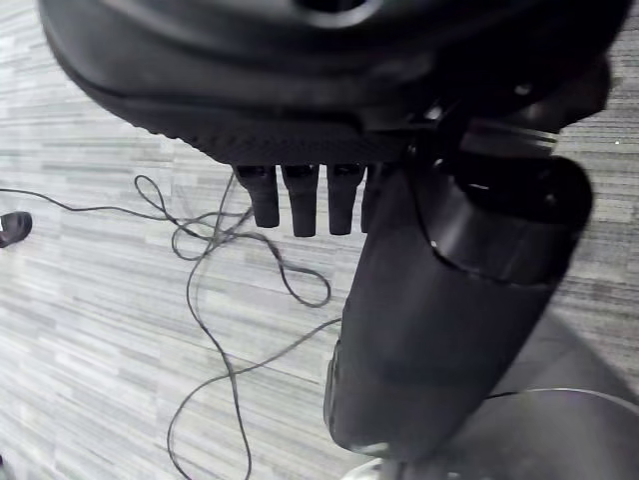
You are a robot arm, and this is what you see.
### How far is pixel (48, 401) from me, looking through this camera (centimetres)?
112

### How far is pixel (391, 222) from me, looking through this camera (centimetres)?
7

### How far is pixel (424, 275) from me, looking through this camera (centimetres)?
6

